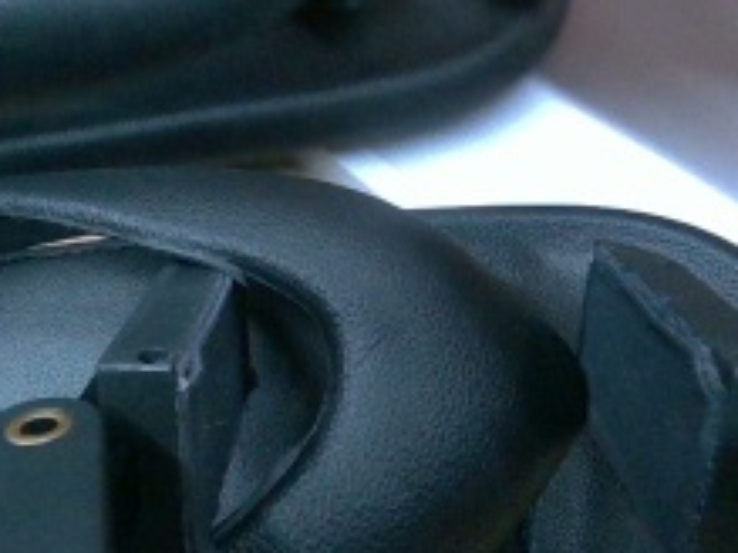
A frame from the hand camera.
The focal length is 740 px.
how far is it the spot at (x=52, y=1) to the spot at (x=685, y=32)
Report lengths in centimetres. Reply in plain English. ~17.7 cm
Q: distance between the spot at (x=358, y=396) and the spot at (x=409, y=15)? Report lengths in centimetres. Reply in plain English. Just about 12.9 cm.
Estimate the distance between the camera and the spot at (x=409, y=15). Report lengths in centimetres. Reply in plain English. That's 18.0 cm.
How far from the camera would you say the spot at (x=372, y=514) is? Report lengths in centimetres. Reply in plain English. Looks like 7.3 cm.
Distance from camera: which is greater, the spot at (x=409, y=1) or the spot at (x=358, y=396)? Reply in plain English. The spot at (x=409, y=1), I'd say.
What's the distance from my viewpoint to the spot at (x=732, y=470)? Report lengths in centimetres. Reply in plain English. I'd say 7.2 cm.
